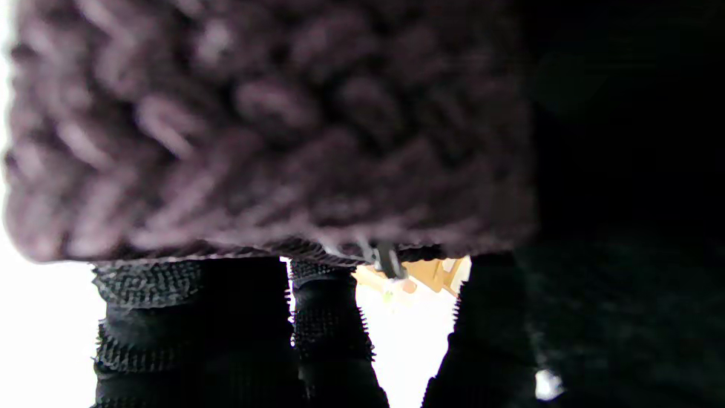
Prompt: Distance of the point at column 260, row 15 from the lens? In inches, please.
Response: That's 2.1 in.

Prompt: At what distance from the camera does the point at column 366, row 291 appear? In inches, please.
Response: Depth: 24.0 in.

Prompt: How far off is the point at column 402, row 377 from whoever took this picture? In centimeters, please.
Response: The depth is 67.6 cm.

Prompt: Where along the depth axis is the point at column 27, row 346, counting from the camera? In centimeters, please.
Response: Roughly 33.8 cm from the viewpoint.

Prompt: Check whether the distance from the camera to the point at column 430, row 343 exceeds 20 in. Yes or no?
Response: Yes.

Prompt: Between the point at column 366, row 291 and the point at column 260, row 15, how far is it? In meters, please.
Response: ~0.579 m

